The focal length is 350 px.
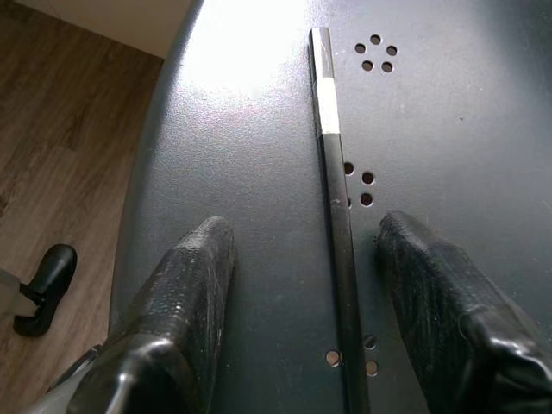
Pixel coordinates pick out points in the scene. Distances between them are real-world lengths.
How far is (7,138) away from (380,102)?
0.94m

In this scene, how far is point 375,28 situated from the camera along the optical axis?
0.14 m

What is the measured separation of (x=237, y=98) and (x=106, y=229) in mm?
725

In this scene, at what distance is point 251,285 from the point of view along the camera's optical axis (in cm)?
10.5

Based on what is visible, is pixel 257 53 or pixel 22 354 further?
pixel 22 354

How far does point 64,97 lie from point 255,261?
93.1 centimetres

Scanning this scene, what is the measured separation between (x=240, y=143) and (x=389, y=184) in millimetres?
52

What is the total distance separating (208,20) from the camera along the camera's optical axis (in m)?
0.13

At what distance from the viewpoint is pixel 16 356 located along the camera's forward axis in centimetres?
65.6

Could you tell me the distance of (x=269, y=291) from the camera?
0.10 meters

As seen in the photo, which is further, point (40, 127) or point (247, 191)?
point (40, 127)

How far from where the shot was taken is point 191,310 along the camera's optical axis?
0.06 metres

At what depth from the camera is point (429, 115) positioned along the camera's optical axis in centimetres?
12.7

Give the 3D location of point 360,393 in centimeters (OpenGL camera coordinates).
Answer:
(2.3, -5.3, -9.6)

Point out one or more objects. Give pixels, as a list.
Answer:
- white band (328, 107)

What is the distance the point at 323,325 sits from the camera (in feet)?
0.34

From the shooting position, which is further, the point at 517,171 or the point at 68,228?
the point at 68,228

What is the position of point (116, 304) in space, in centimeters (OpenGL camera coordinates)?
(-4.9, -3.1, -10.5)
